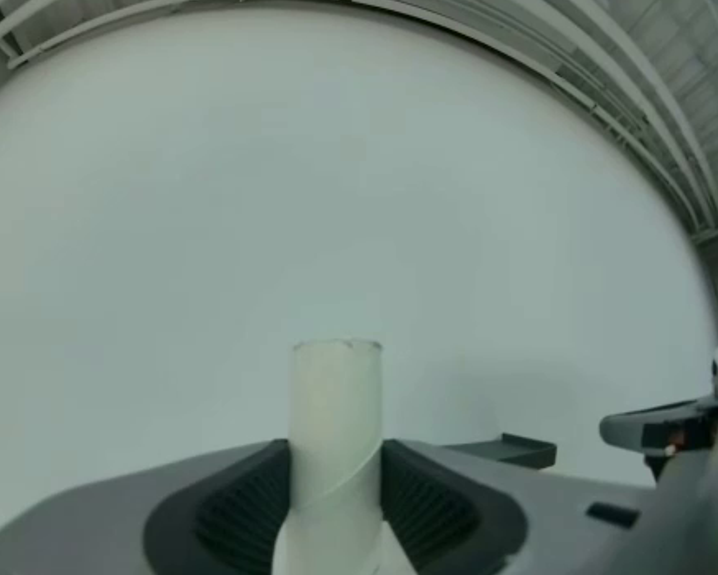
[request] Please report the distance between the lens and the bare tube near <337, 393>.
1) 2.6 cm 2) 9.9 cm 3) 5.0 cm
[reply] 2)
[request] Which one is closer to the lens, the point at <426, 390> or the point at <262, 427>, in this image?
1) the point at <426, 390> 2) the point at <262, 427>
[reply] 2)
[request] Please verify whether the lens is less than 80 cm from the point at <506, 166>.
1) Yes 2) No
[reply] 1)
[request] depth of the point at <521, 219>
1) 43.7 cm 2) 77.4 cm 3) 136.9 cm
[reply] 1)
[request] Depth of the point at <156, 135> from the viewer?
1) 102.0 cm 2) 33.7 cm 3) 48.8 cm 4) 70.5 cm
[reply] 2)
